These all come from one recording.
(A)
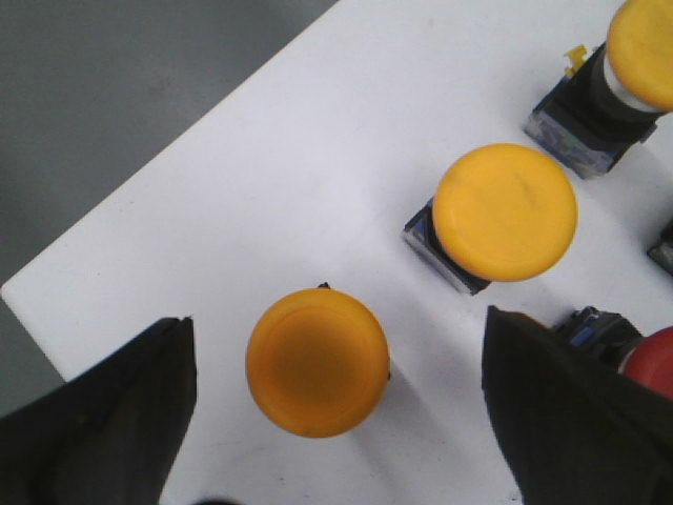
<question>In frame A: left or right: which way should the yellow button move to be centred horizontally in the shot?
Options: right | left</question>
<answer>left</answer>
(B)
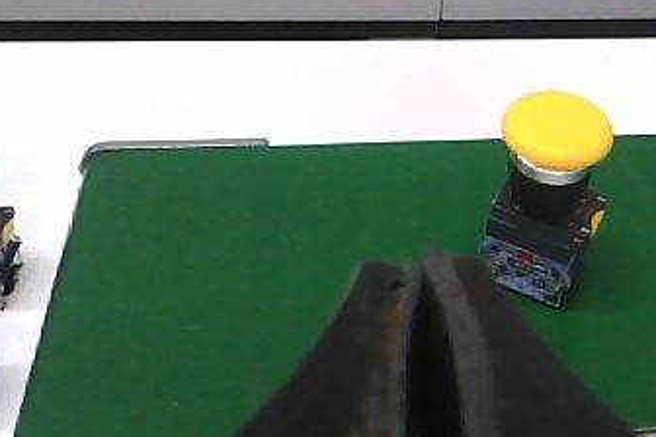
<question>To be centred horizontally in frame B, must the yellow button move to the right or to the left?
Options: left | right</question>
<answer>left</answer>
